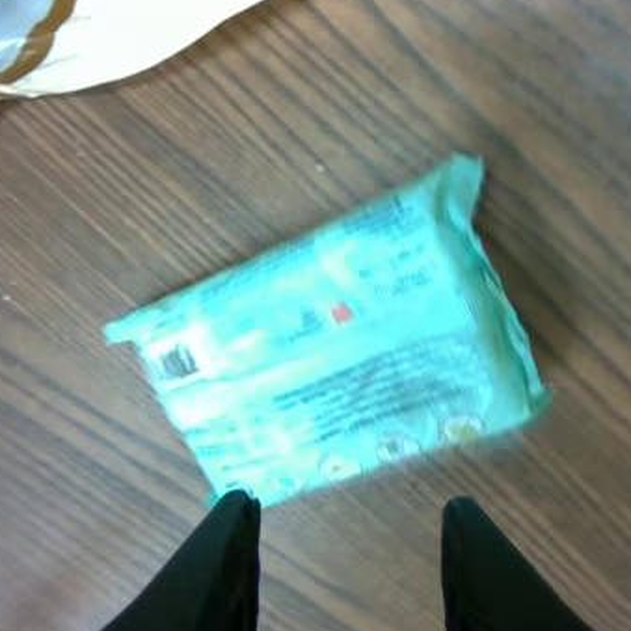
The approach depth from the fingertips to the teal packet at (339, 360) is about 2.4in.
